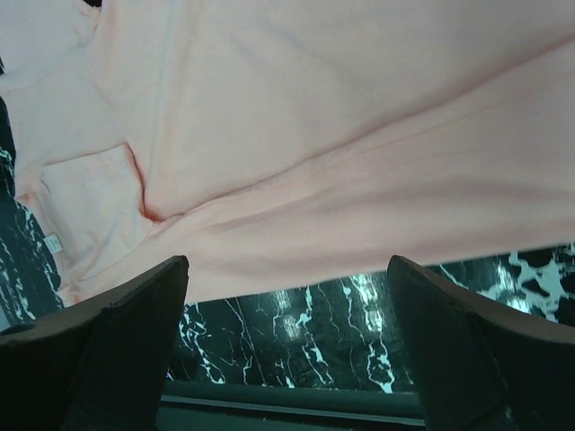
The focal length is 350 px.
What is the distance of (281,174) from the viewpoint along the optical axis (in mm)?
306

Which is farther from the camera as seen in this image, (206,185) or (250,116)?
(206,185)

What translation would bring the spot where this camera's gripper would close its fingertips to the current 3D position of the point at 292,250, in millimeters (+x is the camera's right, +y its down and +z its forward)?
(3, 8, 171)

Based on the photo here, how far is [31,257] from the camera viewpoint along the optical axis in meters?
0.563

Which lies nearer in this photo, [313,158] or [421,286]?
[421,286]

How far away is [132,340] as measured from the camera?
0.097 meters

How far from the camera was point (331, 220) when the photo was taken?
0.965 feet

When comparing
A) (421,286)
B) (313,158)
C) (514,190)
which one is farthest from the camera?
(313,158)

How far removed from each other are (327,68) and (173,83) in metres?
0.158

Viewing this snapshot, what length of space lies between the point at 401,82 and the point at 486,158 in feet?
0.253

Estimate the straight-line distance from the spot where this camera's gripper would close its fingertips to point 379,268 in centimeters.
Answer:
15.5

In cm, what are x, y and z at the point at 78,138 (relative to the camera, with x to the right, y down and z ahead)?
(-25.9, -9.8, 42.5)

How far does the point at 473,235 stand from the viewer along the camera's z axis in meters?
0.245

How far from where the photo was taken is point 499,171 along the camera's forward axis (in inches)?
9.00

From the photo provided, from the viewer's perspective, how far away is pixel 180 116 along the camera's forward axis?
342 millimetres

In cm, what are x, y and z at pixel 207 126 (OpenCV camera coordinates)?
(-7.8, -8.8, 33.0)

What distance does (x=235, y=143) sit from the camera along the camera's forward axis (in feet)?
1.050

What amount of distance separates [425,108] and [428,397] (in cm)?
19.3

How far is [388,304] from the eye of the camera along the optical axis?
29.3cm

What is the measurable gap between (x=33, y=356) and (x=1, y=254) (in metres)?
0.724

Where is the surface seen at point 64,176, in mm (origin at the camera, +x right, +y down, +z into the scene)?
(-297, -56, 455)

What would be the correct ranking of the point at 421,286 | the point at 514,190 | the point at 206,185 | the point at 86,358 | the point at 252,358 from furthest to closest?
the point at 252,358 > the point at 206,185 > the point at 514,190 > the point at 421,286 > the point at 86,358

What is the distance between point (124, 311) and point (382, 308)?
0.796ft

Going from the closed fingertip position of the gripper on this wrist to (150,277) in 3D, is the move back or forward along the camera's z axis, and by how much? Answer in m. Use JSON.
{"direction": "back", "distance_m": 0.034}

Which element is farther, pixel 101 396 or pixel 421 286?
pixel 421 286

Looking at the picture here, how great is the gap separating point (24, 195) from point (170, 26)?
374 mm

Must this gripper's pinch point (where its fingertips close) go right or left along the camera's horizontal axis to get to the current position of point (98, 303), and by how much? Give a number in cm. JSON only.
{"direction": "left", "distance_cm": 4.9}
